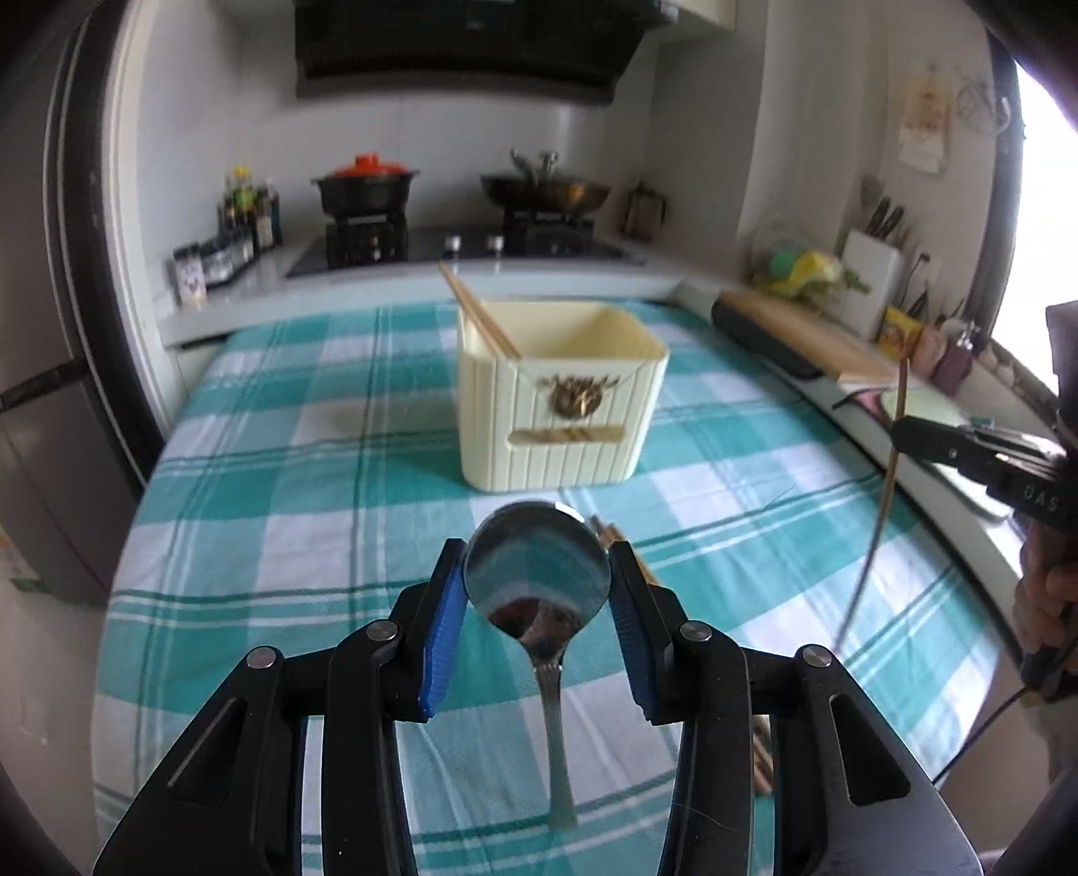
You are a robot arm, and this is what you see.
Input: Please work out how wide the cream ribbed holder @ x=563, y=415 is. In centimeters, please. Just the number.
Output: 15.4
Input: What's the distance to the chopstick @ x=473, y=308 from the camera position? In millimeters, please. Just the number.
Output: 349
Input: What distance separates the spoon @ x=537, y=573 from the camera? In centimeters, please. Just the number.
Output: 11.8
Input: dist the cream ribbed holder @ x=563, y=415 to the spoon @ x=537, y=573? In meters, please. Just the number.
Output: 0.201
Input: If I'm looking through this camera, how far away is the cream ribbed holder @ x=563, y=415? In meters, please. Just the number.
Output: 0.308
